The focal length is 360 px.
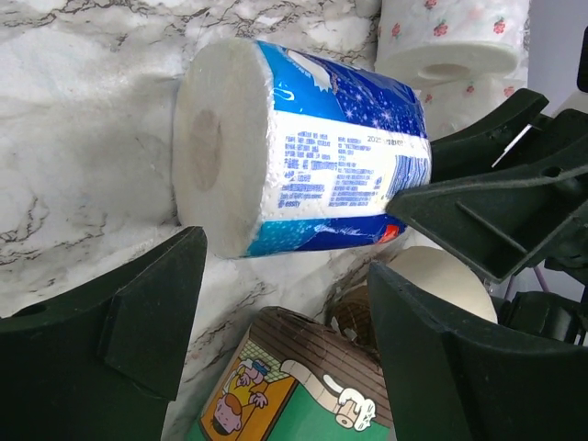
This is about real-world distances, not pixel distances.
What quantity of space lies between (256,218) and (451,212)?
4.25 inches

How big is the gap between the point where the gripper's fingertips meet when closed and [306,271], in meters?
0.157

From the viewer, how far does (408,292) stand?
0.109m

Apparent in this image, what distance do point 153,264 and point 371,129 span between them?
0.370 ft

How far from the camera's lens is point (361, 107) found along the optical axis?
16.5cm

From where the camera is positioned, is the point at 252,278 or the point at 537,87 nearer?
the point at 252,278

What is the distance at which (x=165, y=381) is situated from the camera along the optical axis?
4.03 inches

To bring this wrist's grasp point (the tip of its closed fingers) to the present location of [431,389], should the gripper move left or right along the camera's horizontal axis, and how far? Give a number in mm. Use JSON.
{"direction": "right", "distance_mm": 41}

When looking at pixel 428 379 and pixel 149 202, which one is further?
pixel 149 202

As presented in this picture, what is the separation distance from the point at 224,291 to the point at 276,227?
117 millimetres

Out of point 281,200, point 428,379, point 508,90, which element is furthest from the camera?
point 508,90

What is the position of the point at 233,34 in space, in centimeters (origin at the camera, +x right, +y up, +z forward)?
(-4.0, 12.2, 22.9)

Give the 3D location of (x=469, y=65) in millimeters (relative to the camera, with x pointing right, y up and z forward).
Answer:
(136, 125, 280)

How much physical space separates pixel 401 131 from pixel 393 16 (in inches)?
6.02

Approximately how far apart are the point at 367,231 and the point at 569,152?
0.355 feet

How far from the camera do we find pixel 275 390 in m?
0.201

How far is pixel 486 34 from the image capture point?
9.66 inches

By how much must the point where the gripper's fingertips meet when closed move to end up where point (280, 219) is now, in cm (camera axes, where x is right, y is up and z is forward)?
(0.0, 2.1, 0.3)

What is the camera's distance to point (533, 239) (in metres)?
0.191

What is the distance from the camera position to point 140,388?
0.275ft

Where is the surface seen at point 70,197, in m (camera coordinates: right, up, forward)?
(-0.116, 0.014, 0.183)

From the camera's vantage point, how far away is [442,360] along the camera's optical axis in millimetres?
85

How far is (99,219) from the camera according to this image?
19.3 cm

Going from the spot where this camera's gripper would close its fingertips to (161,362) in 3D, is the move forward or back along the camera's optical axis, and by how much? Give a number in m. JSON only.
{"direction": "back", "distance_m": 0.051}

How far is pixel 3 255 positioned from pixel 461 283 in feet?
1.032

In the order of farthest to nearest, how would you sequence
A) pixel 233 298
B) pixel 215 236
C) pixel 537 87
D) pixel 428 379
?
pixel 537 87, pixel 233 298, pixel 215 236, pixel 428 379

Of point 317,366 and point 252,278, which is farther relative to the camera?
point 252,278
